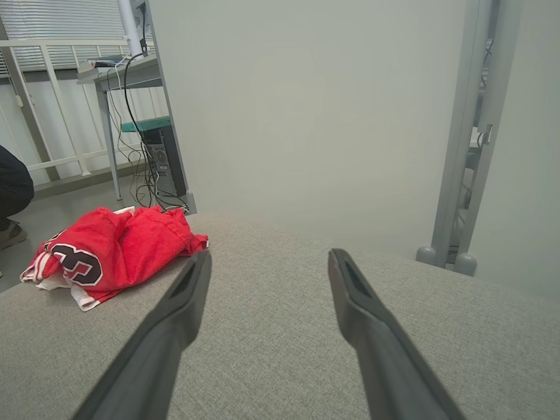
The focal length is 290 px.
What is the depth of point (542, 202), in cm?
47.0
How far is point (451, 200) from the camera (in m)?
0.565
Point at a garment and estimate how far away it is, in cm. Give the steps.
Position in the image: (114, 248)
Edge pixels: (89, 213), (129, 286)
Apparent span = √((129 - 89)² + (286 - 213)²) = 83 px
True span ≈ 10.8 cm
Distance from the camera = focal length · true span / apparent span = 290 · 10.8 / 83 = 37.7 cm
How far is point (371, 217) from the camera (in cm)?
69.2
